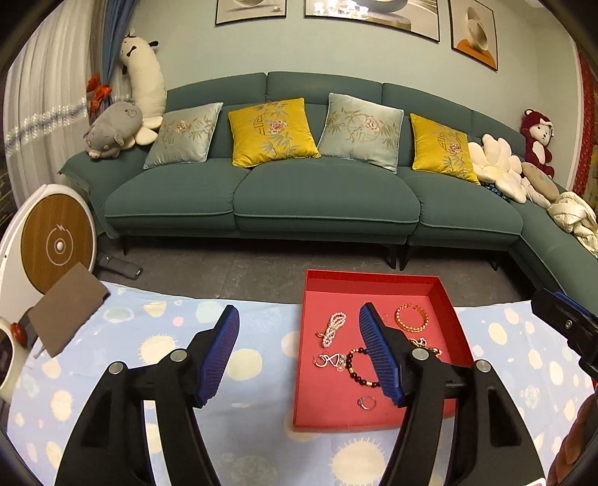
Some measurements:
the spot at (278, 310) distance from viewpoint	36 centimetres
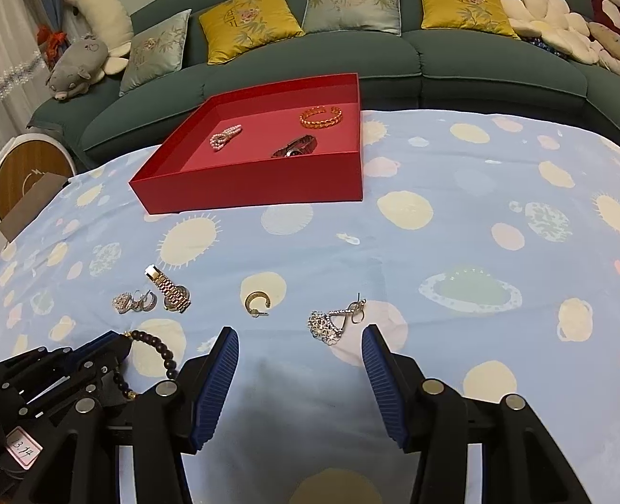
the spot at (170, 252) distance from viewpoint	25 centimetres
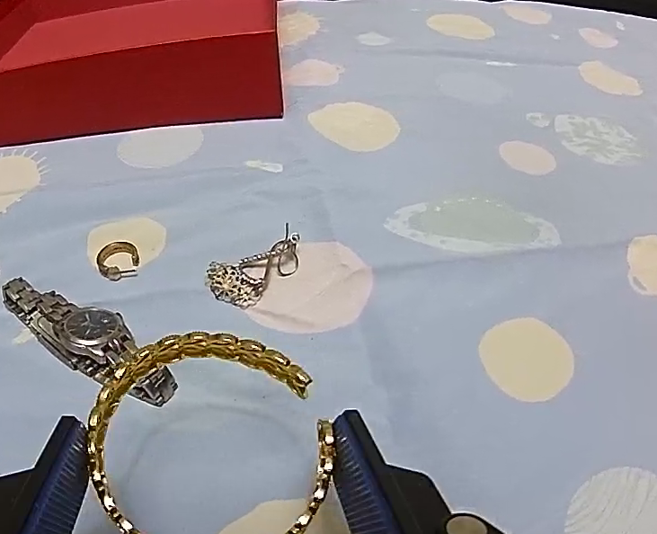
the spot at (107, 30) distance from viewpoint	40 centimetres
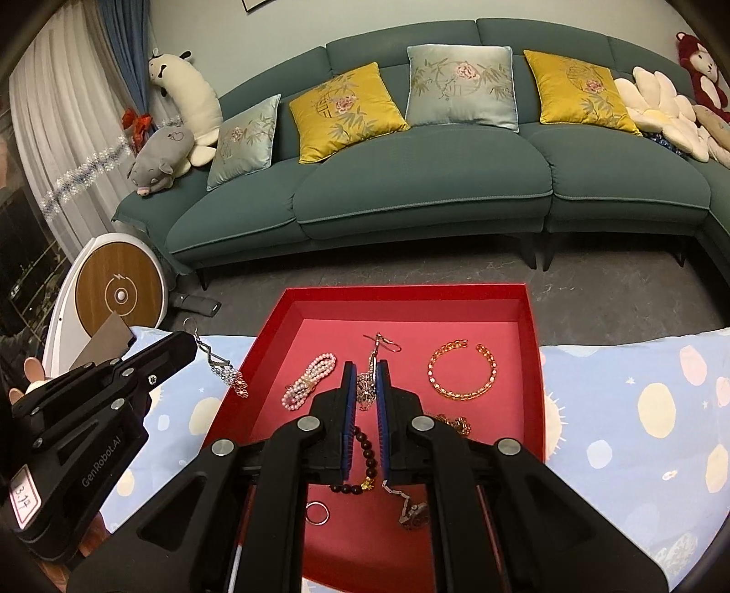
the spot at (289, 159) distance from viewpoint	105 centimetres
